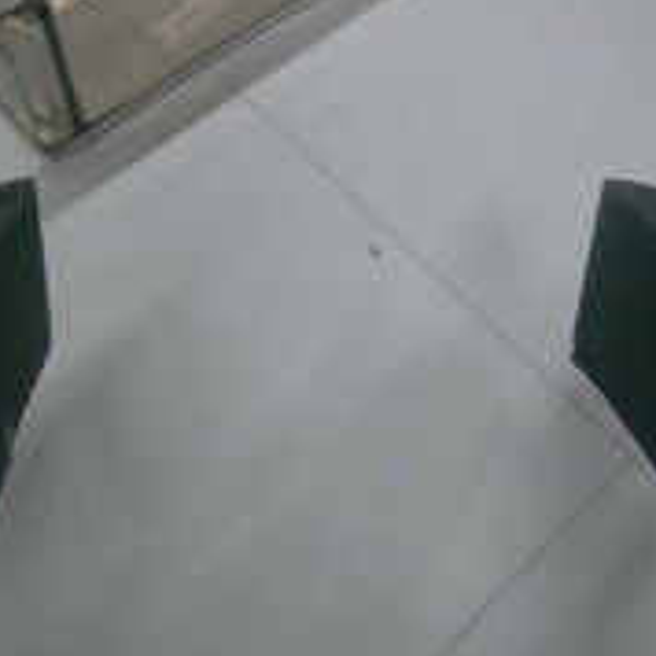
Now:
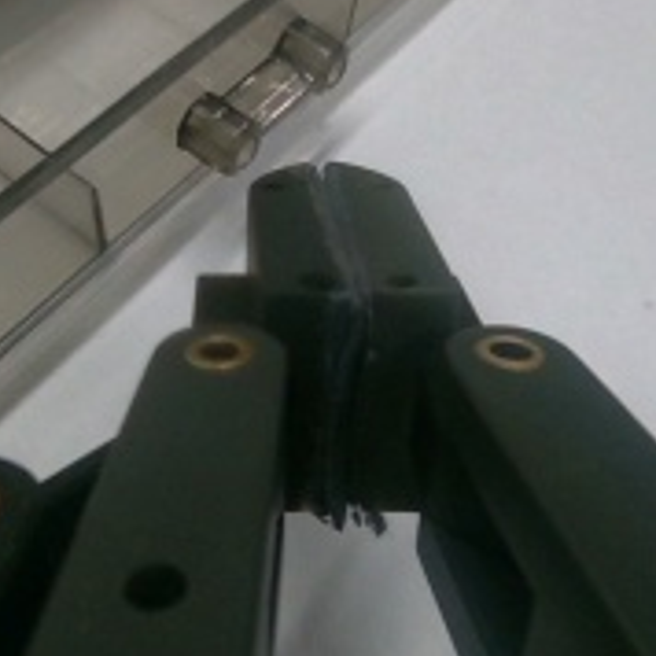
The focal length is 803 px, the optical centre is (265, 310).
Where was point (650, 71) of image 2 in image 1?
out of view
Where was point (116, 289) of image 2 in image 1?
out of view
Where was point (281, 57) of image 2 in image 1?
out of view
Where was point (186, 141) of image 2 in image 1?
out of view
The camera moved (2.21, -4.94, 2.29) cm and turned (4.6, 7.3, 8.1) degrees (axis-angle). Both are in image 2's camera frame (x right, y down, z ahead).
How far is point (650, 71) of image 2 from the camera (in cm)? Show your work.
In image 1: out of view, so can't triangulate
Estimated depth ≈ 16.8 cm
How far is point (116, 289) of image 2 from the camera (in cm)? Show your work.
In image 1: out of view, so can't triangulate
Estimated depth ≈ 13.4 cm
